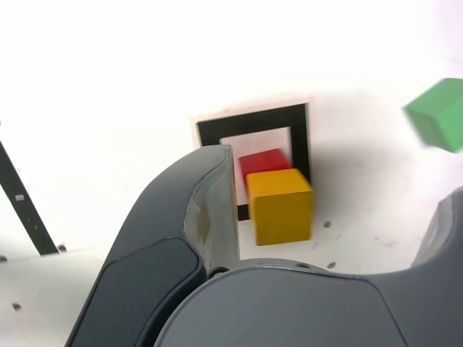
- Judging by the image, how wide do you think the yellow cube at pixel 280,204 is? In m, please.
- Roughly 0.044m.
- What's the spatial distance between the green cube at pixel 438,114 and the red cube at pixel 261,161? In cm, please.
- Roughly 14.1cm.
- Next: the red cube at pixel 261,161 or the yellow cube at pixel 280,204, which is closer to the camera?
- The yellow cube.
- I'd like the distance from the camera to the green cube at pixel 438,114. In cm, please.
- Roughly 21.4cm.
